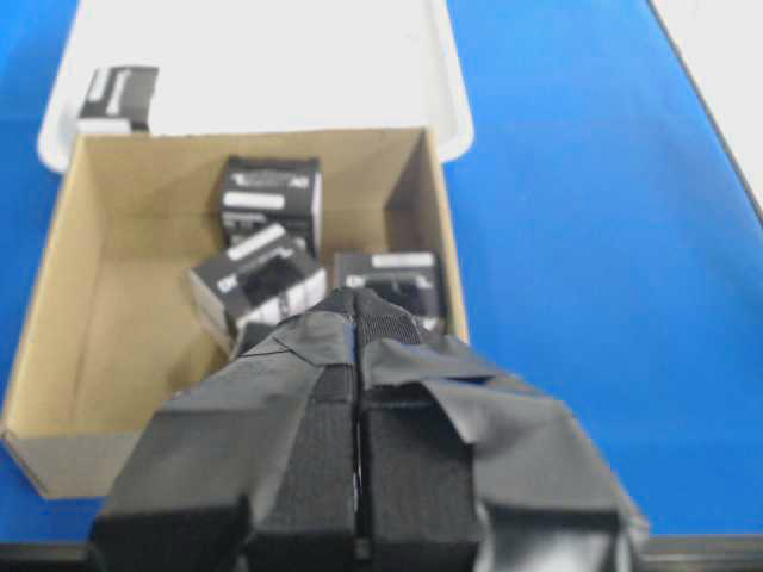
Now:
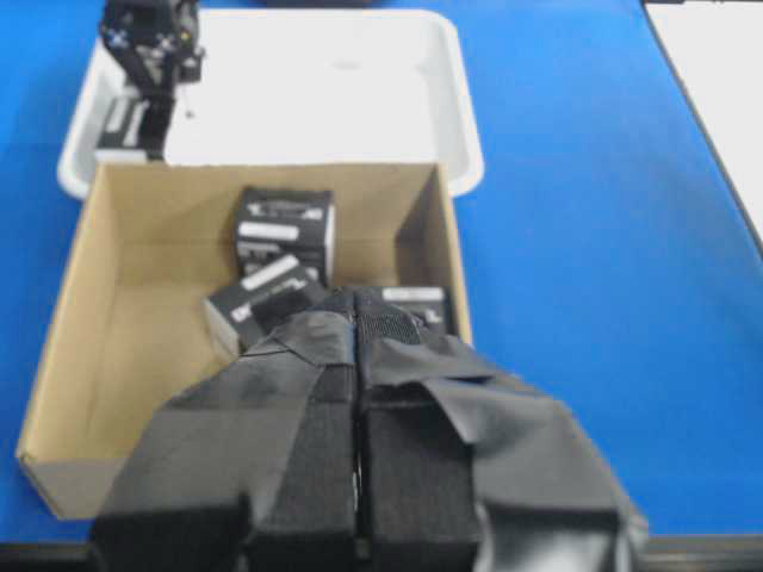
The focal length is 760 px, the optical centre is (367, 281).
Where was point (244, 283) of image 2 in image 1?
[230, 253]
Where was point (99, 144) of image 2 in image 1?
[81, 114]
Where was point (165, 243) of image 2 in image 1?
[149, 215]
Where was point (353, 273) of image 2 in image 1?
[342, 241]
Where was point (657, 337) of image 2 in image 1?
[652, 301]
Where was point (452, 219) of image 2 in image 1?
[442, 185]
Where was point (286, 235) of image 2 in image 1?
[272, 204]
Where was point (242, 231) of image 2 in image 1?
[227, 201]
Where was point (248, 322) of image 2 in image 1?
[234, 292]
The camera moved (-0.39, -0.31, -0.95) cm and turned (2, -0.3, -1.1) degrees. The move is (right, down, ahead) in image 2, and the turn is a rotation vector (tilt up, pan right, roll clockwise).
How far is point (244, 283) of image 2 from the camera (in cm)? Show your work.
Match in image 1: (230, 253)
Lens distortion: small
Corrected for the turn = (230, 253) rotated by (-2, 0.3, 1.1) degrees = (235, 277)
Shift in x = 235 - 244 = -9 px, too small to triangulate
Depth: about 43.4 cm
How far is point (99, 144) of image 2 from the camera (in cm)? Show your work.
Match in image 1: (81, 114)
Lens distortion: small
Corrected for the turn = (81, 114) rotated by (-2, 0.3, 1.1) degrees = (91, 137)
Shift in x = 91 - 99 = -8 px, too small to triangulate
Depth: about 52.3 cm
